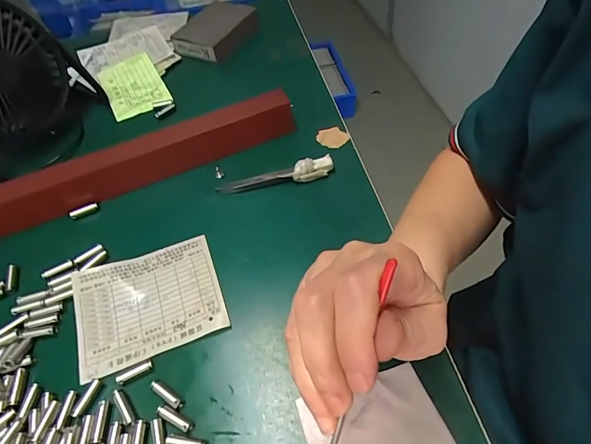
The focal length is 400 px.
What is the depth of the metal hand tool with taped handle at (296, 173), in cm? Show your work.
Opposite edges: (218, 191), (332, 158)
Real span ≈ 10.9 cm
Apparent span = √((332 - 218)² + (191 - 158)²) = 119 px
Depth = focal length × real span / apparent span = 400 × 10.9 / 119 = 36.6 cm
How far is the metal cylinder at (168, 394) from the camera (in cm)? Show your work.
Opposite edges: (152, 381), (181, 407)
Real span ≈ 2.6 cm
Apparent span = √((181 - 152)² + (407 - 381)²) = 39 px
Depth = focal length × real span / apparent span = 400 × 2.6 / 39 = 26.7 cm
